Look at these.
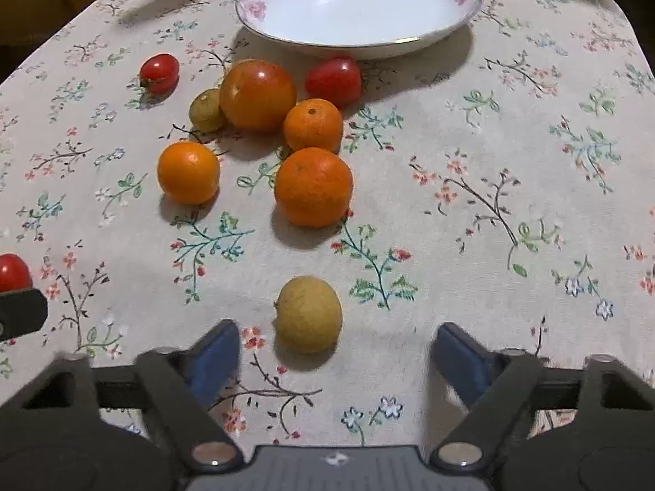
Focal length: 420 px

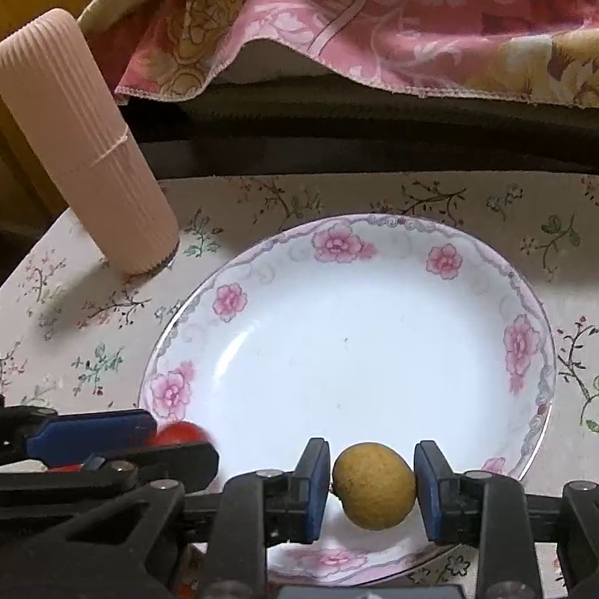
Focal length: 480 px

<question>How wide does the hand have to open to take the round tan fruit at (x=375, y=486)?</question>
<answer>0.021 m, roughly.</answer>
